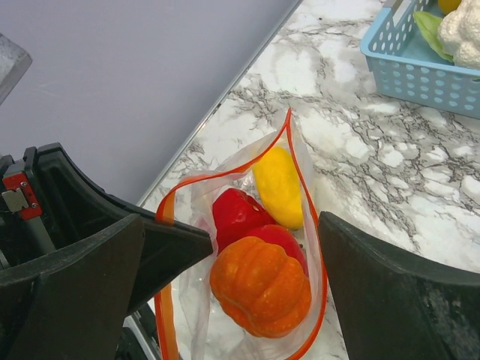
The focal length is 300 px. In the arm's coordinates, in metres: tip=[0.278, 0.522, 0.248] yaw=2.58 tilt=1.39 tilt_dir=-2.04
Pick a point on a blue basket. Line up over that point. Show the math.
Blue basket: pixel (409, 70)
Spot straight below the gripper: (290, 259)
Offset right in the image ≈ 0.129 m
Offset up in the image ≈ 0.190 m
Image right, in the arm's axes = (cos(yaw), sin(yaw)) = (cos(2.58), sin(2.58)) = (-0.846, 0.533)
Image up, in the arm's axes = (-sin(yaw), cos(yaw)) = (-0.533, -0.846)
Move = offset right * image right + offset up * image up = 0.129 * (-0.846, 0.533) + 0.190 * (-0.533, -0.846) = (-0.210, -0.092) m
New position = tip + move = (0.278, 0.522) + (-0.210, -0.092) = (0.068, 0.430) m
Distance to move = sqrt((-0.210)^2 + (-0.092)^2) = 0.229 m
Lined up to begin with (within 0.02 m)? 0.229 >= 0.02, so no
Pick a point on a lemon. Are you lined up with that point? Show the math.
Lemon: pixel (277, 181)
Spot straight below the gripper: (290, 259)
Offset right in the image ≈ -0.031 m
Offset up in the image ≈ 0.109 m
Image right, in the arm's axes = (cos(yaw), sin(yaw)) = (cos(2.58), sin(2.58)) = (-0.846, 0.533)
Image up, in the arm's axes = (-sin(yaw), cos(yaw)) = (-0.533, -0.846)
Move = offset right * image right + offset up * image up = -0.031 * (-0.846, 0.533) + 0.109 * (-0.533, -0.846) = (-0.032, -0.109) m
New position = tip + move = (0.278, 0.522) + (-0.032, -0.109) = (0.246, 0.413) m
Distance to move = sqrt((-0.032)^2 + (-0.109)^2) = 0.114 m
Lined up (within 0.02 m)? 0.114 >= 0.02, so no
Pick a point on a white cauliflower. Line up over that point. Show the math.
White cauliflower: pixel (459, 29)
Spot straight below the gripper: (290, 259)
Offset right in the image ≈ 0.184 m
Offset up in the image ≈ 0.226 m
Image right, in the arm's axes = (cos(yaw), sin(yaw)) = (cos(2.58), sin(2.58)) = (-0.846, 0.533)
Image up, in the arm's axes = (-sin(yaw), cos(yaw)) = (-0.533, -0.846)
Move = offset right * image right + offset up * image up = 0.184 * (-0.846, 0.533) + 0.226 * (-0.533, -0.846) = (-0.276, -0.093) m
New position = tip + move = (0.278, 0.522) + (-0.276, -0.093) = (0.002, 0.429) m
Distance to move = sqrt((-0.276)^2 + (-0.093)^2) = 0.291 m
Lined up to begin with (within 0.02 m)? 0.291 >= 0.02, so no
